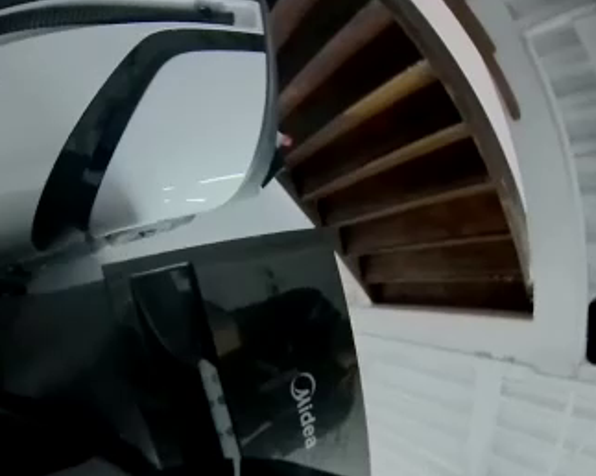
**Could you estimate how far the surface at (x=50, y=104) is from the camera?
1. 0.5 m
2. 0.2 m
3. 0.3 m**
3

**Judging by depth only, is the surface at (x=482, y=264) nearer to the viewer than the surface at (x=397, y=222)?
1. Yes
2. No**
1

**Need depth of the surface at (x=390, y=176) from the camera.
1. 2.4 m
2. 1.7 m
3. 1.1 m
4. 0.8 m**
2

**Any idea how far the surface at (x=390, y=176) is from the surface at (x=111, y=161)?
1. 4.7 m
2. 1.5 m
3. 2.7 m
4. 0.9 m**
2

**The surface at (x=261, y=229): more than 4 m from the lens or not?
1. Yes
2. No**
2

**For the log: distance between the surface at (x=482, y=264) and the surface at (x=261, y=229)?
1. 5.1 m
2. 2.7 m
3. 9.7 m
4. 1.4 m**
4

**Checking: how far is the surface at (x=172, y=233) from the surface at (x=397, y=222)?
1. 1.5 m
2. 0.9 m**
1

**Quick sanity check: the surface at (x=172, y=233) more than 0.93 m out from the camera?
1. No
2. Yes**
2

